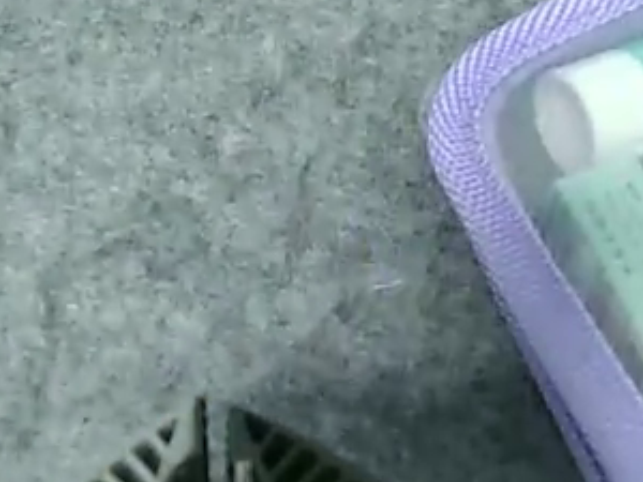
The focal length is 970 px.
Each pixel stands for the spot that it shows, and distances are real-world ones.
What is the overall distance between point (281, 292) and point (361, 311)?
0.048ft

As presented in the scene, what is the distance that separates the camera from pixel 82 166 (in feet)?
0.591

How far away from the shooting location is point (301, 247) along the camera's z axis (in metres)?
0.176

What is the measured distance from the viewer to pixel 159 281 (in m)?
0.172

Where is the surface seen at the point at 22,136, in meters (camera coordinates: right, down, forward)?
(-0.057, -0.020, 0.182)

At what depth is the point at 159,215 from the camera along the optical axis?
17.7 cm

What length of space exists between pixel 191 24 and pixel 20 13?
0.034m

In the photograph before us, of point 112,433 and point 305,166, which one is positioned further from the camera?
point 305,166

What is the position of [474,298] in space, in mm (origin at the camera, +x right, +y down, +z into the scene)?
(27, 10, 174)

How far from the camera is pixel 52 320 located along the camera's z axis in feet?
0.549

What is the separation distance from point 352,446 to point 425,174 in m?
0.054

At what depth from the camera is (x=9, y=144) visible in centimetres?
18.1

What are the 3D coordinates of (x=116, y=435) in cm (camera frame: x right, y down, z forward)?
(-3.4, 3.3, 16.0)

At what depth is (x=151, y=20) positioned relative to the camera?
0.640ft

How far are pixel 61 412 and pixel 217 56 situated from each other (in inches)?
3.00

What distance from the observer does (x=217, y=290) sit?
0.563 ft

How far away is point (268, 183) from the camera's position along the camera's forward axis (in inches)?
7.13

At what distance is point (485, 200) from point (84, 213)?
0.237 feet
